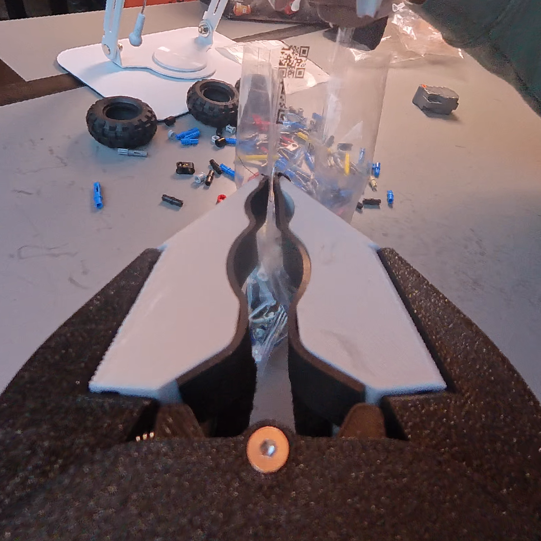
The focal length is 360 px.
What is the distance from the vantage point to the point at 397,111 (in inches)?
17.20

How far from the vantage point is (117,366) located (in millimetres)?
72

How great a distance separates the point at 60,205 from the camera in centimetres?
25.9

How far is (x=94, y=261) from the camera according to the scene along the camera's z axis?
9.36 inches

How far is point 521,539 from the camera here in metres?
0.049

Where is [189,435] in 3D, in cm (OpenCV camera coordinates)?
(-1.3, 2.5, 6.2)

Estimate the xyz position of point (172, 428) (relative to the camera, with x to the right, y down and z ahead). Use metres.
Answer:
(-0.015, 0.024, 0.063)

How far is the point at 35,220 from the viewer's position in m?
0.248

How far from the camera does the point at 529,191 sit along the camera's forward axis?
14.72 inches

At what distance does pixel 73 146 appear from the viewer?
296 millimetres

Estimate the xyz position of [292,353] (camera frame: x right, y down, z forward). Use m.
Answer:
(0.005, 0.016, 0.077)

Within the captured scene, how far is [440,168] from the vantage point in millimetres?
373
